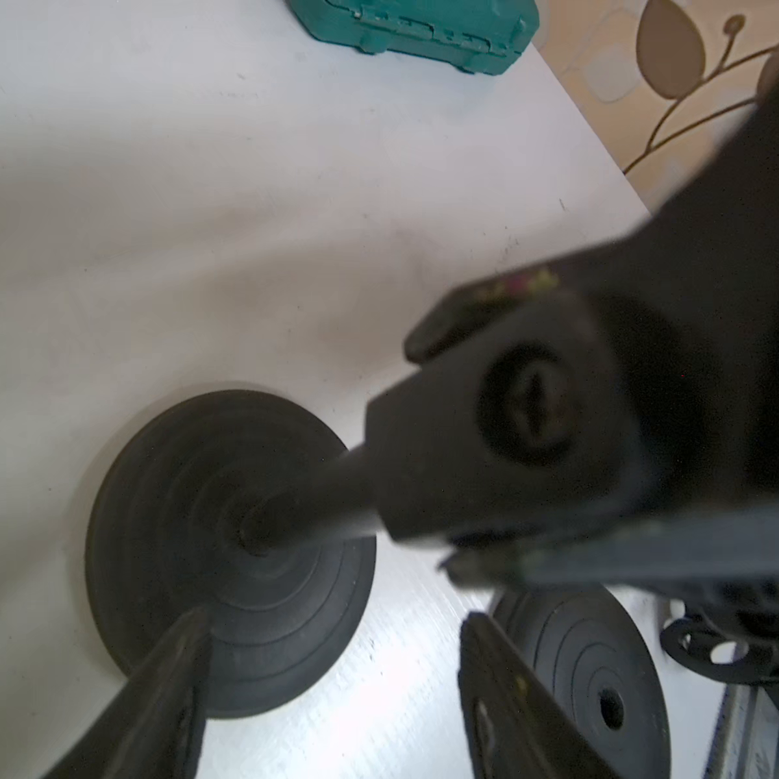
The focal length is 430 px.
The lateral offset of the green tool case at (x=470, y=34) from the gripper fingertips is 11.3 centimeters right.
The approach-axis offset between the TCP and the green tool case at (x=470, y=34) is 39.2 centimeters.
